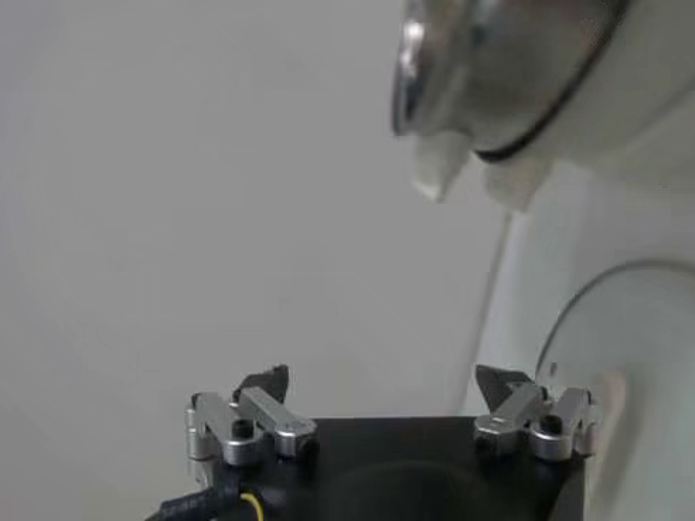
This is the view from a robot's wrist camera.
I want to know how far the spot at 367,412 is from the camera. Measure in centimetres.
Roughly 68.4 cm from the viewpoint.

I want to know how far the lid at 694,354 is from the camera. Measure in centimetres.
Roughly 30.1 cm from the viewpoint.

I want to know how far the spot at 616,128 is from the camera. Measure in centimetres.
Roughly 25.9 cm from the viewpoint.

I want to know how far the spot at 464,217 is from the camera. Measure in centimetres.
Roughly 64.2 cm from the viewpoint.

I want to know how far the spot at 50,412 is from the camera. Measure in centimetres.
Roughly 65.3 cm from the viewpoint.

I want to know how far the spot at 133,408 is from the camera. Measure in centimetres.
Roughly 65.9 cm from the viewpoint.

